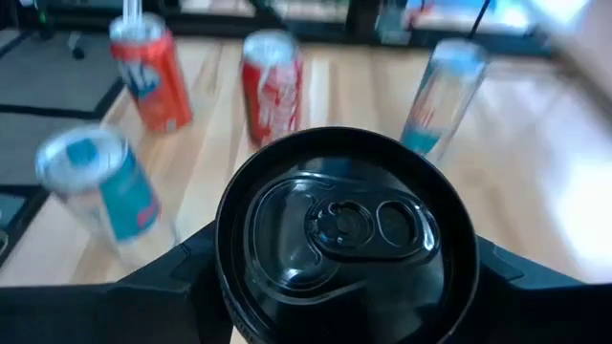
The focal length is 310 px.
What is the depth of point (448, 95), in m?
0.29
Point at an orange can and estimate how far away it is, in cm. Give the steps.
Position in the image: (143, 49)
Opposite edges: (135, 20), (165, 131)
Size in pixels = sqrt((165 - 135)**2 + (131 - 20)**2) = 115 px
Real size ~ 12.5 cm
Distance from the camera = focal length * real size / size in pixels = 310 * 12.5 / 115 = 33.7 cm
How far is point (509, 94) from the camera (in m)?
0.48
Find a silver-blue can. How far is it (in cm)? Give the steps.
Position in the image: (453, 75)
Opposite edges: (420, 85), (466, 109)
Size in pixels = sqrt((466 - 420)**2 + (109 - 85)**2) = 52 px
Real size ~ 4.9 cm
Distance from the camera = focal length * real size / size in pixels = 310 * 4.9 / 52 = 29.2 cm
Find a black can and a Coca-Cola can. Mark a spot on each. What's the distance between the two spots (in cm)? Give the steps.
Black can: pixel (347, 256), depth ~ 6.3 cm
Coca-Cola can: pixel (273, 62), depth ~ 29.1 cm
Offset across the image ~ 12.4 cm
Depth offset = 29.1 - 6.3 = 22.8 cm
Total distance = sqrt(offset across the image**2 + depth offset**2) = sqrt(12.4**2 + 22.8**2) = 26.0 cm
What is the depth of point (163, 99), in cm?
35.9
